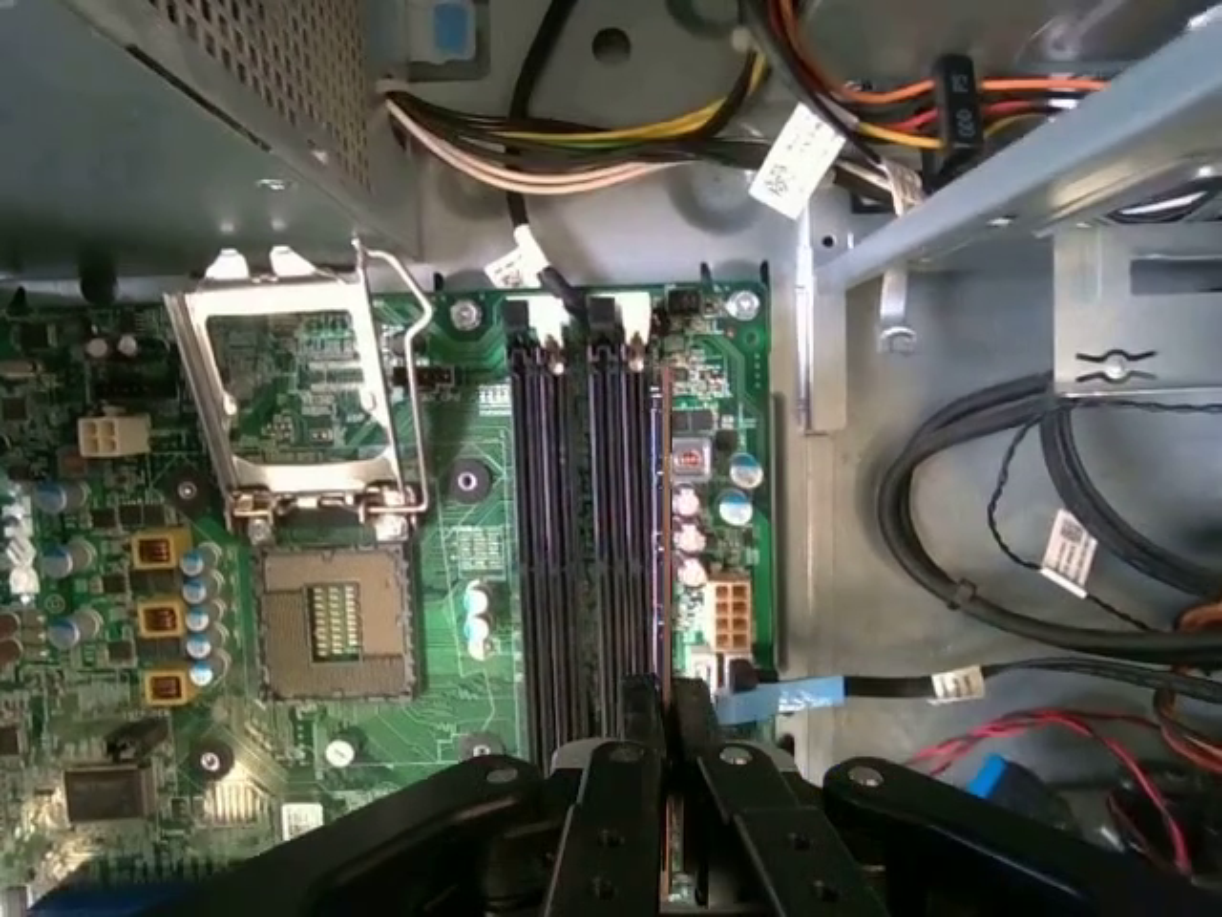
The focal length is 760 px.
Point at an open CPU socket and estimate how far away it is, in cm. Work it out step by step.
Position in the image: (335, 612)
Edges: (259, 625), (410, 622)
Span in the image = sqrt((410 - 259)^2 + (625 - 622)^2) = 151 px
Real span ≈ 4.1 cm
Distance = focal length * real span / span in the image = 760 * 4.1 / 151 = 20.6 cm
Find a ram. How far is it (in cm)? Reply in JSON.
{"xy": [663, 575], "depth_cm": 19.4}
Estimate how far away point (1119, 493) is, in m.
0.212
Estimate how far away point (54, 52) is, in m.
0.080
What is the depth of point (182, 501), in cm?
20.0
